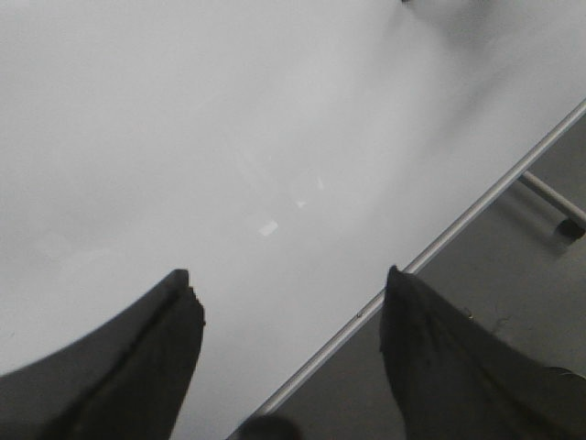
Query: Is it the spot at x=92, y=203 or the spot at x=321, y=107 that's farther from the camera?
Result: the spot at x=321, y=107
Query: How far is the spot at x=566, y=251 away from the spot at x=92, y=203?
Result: approximately 122.0 cm
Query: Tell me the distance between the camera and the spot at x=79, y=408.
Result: approximately 6.2 cm
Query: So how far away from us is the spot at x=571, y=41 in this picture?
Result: approximately 47.3 cm
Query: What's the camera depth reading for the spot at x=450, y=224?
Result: approximately 47.7 cm
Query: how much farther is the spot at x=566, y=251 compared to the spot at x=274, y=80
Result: approximately 84.5 cm
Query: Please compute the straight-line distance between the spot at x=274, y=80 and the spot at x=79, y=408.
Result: approximately 28.7 cm
